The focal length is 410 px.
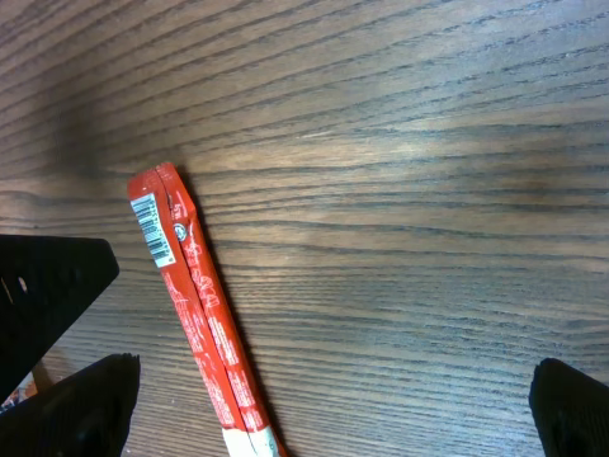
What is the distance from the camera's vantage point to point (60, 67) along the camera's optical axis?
0.202 metres

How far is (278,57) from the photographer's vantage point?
15.6 cm

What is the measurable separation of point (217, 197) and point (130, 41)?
0.077 meters

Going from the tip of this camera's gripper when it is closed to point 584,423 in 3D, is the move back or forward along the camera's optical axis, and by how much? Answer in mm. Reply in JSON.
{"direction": "back", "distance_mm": 23}

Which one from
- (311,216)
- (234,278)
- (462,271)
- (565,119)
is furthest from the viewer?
(234,278)

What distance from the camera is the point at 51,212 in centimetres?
22.7

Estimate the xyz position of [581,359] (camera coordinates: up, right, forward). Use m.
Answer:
(-0.045, 0.095, 0.133)

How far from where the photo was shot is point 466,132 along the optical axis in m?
0.134

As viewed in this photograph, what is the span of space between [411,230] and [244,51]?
9.4cm

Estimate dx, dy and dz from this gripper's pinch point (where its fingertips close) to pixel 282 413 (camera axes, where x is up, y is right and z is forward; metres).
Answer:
(-0.051, -0.017, 0.098)

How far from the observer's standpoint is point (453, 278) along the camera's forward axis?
146mm

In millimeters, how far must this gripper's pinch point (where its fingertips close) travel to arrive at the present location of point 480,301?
75

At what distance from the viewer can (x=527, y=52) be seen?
0.122 metres

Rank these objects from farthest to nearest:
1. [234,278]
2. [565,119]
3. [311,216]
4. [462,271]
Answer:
[234,278] → [311,216] → [462,271] → [565,119]

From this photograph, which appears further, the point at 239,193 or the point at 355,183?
the point at 239,193

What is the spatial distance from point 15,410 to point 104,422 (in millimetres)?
21

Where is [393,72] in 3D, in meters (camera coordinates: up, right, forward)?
(0.054, 0.031, 0.139)

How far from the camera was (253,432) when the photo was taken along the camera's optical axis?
0.625ft

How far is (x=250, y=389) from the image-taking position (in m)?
0.189

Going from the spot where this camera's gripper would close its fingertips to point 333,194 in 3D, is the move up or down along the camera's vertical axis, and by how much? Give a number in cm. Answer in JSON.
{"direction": "up", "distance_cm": 4.7}

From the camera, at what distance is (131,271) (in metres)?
0.212

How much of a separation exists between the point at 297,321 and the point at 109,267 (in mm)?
77

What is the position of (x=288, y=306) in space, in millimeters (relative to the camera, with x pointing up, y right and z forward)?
(-33, -6, 178)

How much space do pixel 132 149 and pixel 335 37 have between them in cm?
10.7

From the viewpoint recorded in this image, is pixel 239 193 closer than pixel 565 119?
No

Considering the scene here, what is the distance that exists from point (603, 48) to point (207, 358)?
190 mm

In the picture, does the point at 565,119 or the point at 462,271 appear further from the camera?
the point at 462,271
